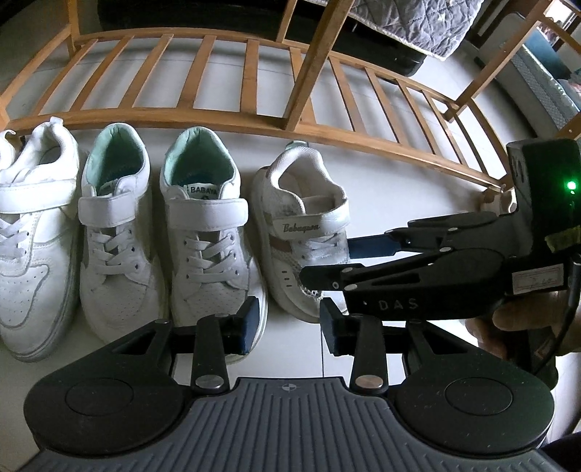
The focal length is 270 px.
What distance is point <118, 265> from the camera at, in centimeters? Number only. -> 17.9
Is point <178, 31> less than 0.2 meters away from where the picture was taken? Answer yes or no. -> No.
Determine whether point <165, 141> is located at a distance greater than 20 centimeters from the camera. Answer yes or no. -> Yes.
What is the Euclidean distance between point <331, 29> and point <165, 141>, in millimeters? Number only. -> 214
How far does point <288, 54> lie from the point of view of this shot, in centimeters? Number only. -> 41.5
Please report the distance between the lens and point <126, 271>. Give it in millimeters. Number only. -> 182
